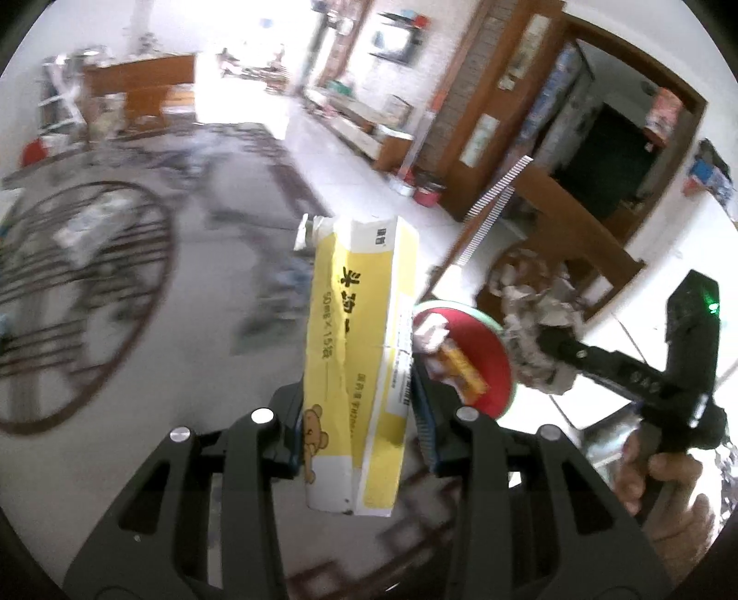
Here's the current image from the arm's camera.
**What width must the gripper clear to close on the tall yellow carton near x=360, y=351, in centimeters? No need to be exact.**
Around 3 centimeters

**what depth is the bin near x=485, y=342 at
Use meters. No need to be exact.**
Around 0.48 meters

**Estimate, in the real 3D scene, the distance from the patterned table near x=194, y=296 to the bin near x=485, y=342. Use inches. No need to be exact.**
Around 18 inches

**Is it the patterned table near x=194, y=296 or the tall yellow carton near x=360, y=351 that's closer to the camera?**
The tall yellow carton

